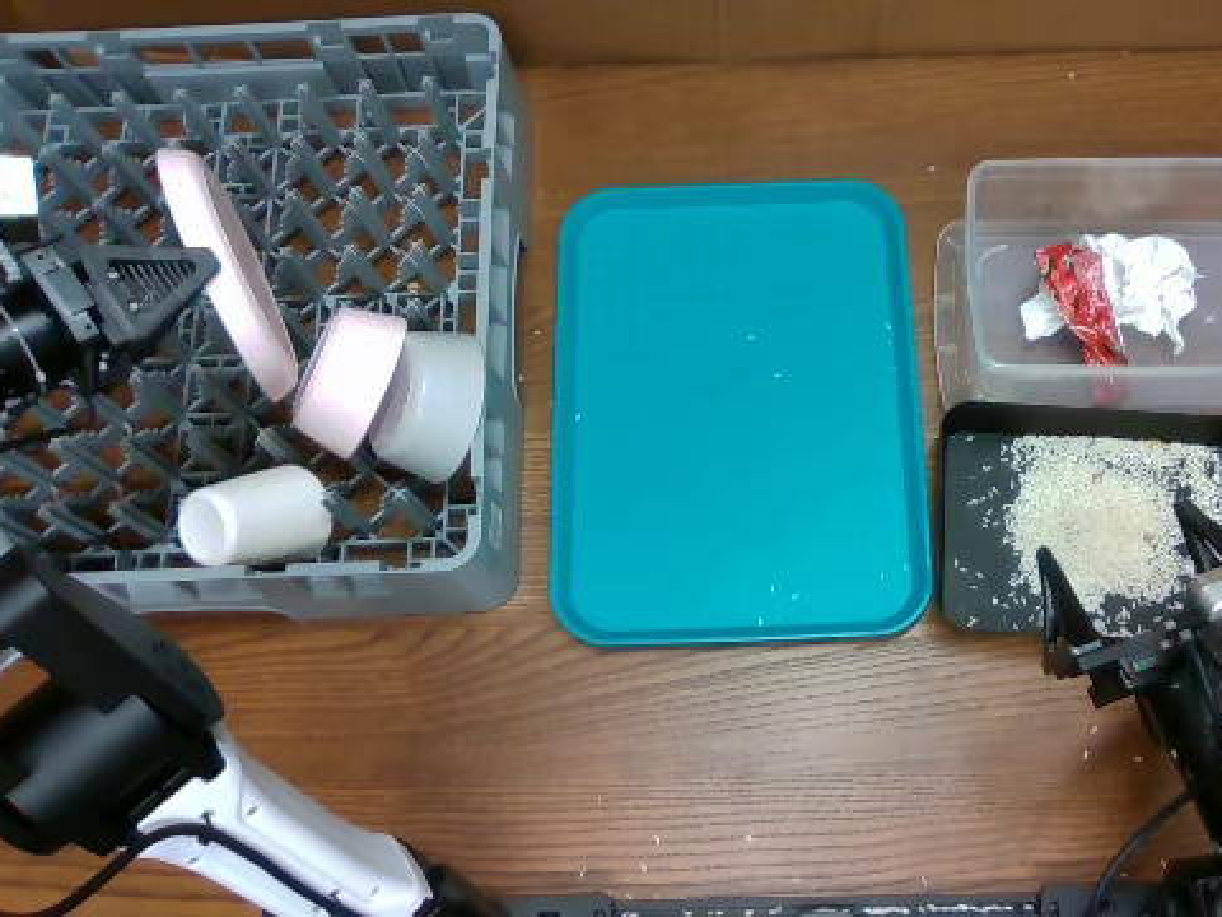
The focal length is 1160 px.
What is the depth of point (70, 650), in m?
0.468
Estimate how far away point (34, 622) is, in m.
0.456
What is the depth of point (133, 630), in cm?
50.8
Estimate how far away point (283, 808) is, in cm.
59.4
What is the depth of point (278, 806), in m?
0.590
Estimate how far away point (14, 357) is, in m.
0.642
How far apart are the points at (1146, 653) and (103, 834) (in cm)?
54.4
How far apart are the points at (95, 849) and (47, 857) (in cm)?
1.8
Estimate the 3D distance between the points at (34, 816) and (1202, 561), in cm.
64.8
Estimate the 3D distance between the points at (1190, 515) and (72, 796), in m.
0.625
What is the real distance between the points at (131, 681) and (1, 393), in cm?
25.8
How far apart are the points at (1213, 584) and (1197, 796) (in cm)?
14.0
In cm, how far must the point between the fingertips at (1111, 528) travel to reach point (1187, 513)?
4.9
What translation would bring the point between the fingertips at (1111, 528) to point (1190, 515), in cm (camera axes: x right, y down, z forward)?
4.8, -0.8, -0.6
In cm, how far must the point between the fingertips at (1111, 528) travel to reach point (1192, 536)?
5.3
